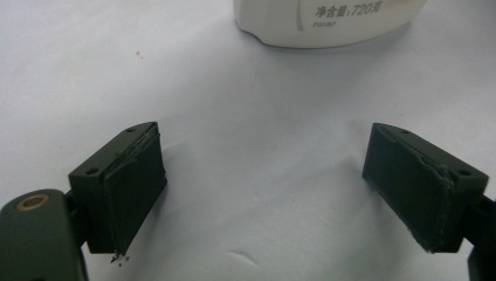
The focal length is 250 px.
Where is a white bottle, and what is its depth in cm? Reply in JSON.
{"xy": [294, 24], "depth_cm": 11.2}
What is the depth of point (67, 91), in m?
0.115
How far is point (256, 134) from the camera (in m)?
0.107
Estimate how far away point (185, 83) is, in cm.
11.7
